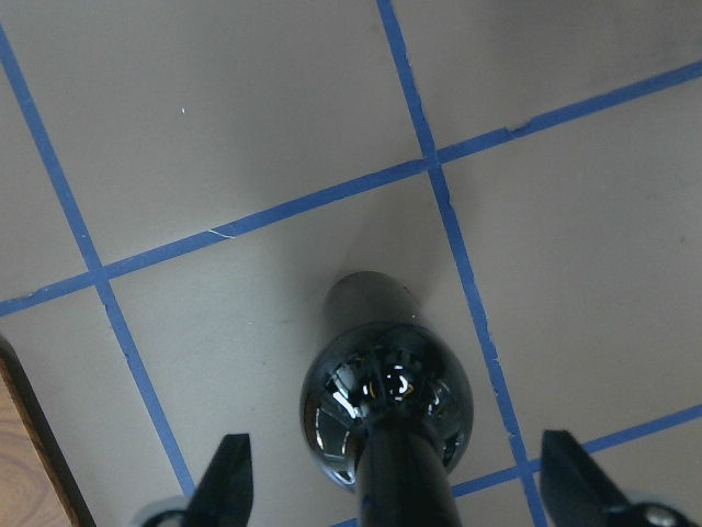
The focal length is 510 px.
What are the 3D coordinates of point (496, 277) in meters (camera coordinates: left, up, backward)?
(-0.097, -0.010, -0.351)

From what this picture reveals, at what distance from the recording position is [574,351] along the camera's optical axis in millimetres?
362

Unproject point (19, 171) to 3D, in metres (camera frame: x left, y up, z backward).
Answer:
(0.220, 0.059, -0.331)

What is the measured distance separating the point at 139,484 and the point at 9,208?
21.5cm

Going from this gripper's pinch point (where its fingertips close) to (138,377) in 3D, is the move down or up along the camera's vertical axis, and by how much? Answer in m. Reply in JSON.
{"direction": "down", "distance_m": 0.022}

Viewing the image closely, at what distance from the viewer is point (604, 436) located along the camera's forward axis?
1.231ft

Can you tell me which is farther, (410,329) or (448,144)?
(448,144)

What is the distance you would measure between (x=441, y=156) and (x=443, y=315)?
10.9 centimetres

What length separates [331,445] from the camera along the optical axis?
0.184m

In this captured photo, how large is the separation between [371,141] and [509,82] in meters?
0.096

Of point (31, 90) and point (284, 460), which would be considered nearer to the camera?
point (31, 90)

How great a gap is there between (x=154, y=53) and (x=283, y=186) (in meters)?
0.115

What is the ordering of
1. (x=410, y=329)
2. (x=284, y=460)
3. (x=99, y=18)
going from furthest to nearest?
1. (x=284, y=460)
2. (x=99, y=18)
3. (x=410, y=329)

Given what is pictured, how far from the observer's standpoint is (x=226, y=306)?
0.351m

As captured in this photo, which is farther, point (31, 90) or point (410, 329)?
point (31, 90)

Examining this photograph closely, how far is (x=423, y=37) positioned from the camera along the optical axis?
321mm

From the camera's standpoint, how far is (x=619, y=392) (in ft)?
1.211

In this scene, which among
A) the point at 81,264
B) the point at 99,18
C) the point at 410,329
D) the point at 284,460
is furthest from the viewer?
the point at 284,460

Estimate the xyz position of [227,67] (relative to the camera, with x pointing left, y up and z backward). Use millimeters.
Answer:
(81, 124, -322)

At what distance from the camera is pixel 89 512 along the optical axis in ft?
1.235

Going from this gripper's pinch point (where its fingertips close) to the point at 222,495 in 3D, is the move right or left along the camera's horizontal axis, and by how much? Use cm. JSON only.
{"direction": "left", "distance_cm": 4.3}

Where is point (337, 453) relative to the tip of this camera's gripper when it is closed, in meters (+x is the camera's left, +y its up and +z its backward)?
(0.019, -0.010, -0.022)

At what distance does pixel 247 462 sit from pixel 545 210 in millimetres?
272

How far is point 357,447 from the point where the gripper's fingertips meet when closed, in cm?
1.7

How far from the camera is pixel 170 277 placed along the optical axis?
1.136 feet

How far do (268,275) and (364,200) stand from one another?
8.3cm

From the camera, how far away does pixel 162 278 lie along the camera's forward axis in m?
0.346
